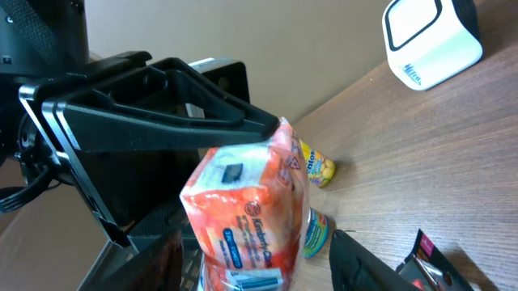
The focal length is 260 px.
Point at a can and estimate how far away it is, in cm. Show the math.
Location: (317, 219)
Opposite edges: (313, 255), (320, 212)
Size in the image = √((320 - 313)² + (255 - 212)²) = 44 px
Real size ≈ 6.0 cm
Distance = focal length × real size / size in the image = 260 × 6.0 / 44 = 35.5 cm
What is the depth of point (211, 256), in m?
0.07
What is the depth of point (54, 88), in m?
0.11
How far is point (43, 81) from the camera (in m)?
0.11
